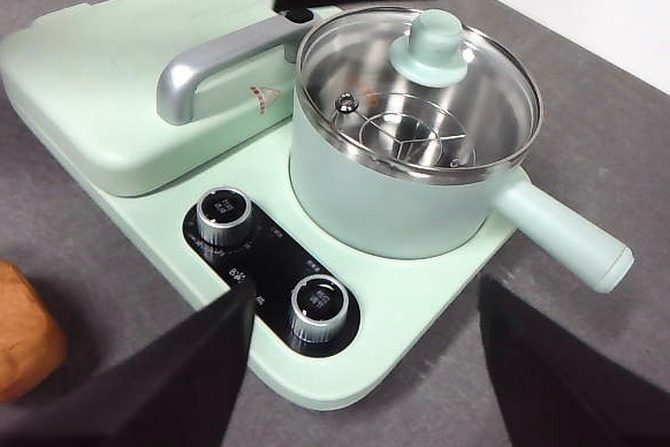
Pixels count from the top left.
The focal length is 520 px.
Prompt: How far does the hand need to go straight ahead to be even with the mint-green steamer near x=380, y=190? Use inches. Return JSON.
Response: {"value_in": 6.6}

